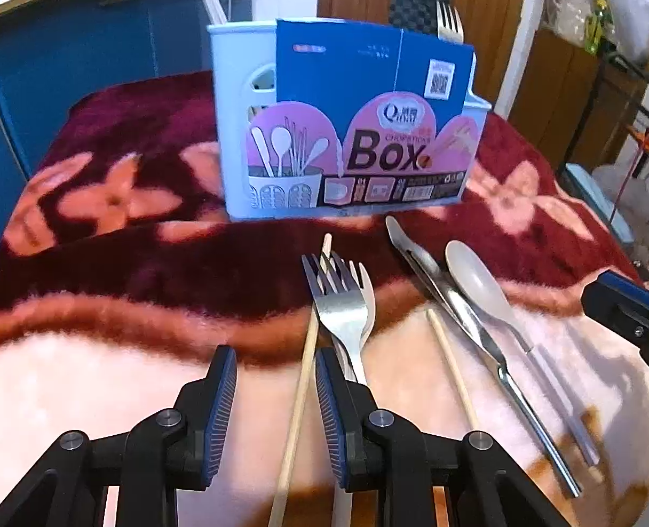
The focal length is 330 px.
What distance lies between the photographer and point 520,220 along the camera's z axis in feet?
0.787

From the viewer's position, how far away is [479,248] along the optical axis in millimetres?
210

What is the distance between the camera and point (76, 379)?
119 mm

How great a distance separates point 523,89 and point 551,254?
50.04 inches

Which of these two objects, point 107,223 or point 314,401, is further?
point 107,223

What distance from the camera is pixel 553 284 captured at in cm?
20.0

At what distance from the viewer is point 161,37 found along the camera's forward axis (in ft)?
2.132

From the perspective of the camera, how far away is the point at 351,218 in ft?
0.696

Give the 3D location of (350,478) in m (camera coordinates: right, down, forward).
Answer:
(0.008, 0.050, 0.066)

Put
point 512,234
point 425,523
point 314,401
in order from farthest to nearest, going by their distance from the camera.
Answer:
point 512,234, point 314,401, point 425,523

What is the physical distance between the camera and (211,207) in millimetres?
225

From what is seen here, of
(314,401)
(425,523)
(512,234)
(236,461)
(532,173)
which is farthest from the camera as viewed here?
(532,173)

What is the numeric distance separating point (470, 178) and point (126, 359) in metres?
0.320

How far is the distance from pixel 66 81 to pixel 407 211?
0.653 metres

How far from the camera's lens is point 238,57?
5.39 inches

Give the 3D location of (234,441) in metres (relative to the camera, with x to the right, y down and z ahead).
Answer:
(-0.035, 0.074, 0.118)

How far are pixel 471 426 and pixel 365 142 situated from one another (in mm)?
159

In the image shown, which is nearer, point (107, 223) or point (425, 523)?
point (425, 523)

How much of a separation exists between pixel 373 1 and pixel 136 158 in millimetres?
1341

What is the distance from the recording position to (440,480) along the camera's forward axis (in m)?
0.068

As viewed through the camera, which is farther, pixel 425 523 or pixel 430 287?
pixel 430 287

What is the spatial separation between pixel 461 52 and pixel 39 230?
32.5cm

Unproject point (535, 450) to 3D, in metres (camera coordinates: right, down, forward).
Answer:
(0.113, 0.094, 0.124)
